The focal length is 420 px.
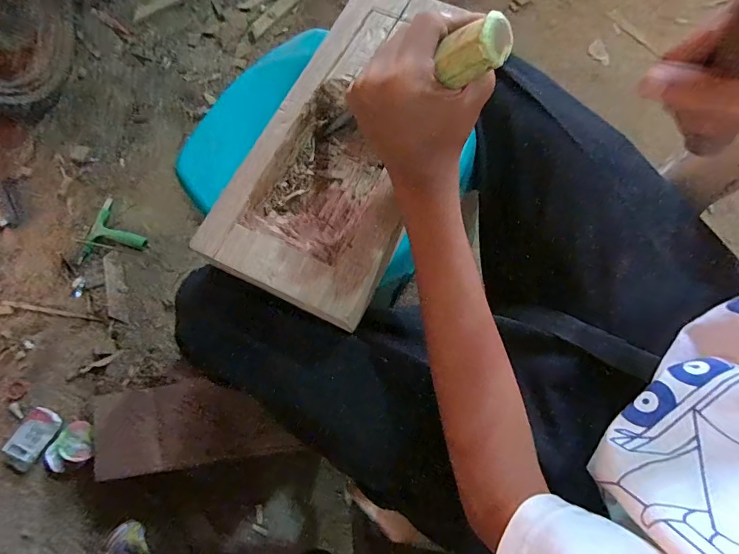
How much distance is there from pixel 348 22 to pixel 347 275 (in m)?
0.239

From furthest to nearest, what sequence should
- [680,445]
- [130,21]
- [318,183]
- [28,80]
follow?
[130,21] > [28,80] > [318,183] > [680,445]

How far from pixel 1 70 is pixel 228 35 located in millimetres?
504

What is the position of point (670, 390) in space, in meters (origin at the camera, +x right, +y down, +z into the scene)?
(0.200, 0.076, 0.278)

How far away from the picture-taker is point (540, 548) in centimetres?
22.0

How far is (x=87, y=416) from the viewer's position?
2.535 ft

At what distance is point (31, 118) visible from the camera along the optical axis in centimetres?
97.6

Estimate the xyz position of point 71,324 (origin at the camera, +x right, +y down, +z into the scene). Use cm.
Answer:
(-59.1, 9.5, 82.9)

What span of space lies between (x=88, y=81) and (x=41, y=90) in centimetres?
10.2

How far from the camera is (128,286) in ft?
2.805

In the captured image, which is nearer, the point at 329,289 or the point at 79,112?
the point at 329,289

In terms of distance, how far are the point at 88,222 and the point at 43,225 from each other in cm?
13.1

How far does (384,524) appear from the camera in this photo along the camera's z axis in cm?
38.1

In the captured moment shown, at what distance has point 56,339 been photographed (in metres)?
0.821

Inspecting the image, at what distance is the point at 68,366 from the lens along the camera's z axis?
0.803m

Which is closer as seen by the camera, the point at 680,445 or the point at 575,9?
the point at 680,445

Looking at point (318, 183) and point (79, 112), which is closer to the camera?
point (318, 183)

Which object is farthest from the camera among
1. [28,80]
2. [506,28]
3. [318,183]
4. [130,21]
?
[130,21]

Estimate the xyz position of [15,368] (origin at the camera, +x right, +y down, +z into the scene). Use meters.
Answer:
(-0.680, 0.177, 0.803)

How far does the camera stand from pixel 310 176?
35.7 centimetres

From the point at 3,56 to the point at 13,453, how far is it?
85.7 centimetres

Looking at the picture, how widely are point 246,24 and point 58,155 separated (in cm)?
54.4

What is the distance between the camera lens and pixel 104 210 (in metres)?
0.882
